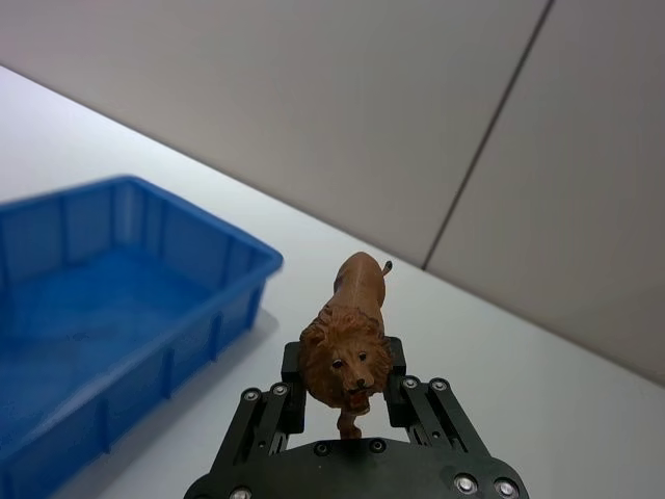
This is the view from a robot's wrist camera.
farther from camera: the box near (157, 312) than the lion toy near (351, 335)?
Yes.
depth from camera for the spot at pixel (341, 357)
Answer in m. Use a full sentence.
In camera coordinates, the spot at pixel (341, 357) has a depth of 0.141 m.
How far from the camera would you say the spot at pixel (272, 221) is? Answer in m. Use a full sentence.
The spot at pixel (272, 221) has a depth from the camera of 0.531 m.
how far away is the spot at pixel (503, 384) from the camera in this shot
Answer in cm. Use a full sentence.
The camera sees the spot at pixel (503, 384) at a depth of 38.7 cm.
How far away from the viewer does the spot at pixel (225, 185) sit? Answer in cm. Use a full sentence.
From the viewpoint of this photo, the spot at pixel (225, 185) is 58.0 cm away.
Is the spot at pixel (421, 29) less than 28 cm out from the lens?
No.
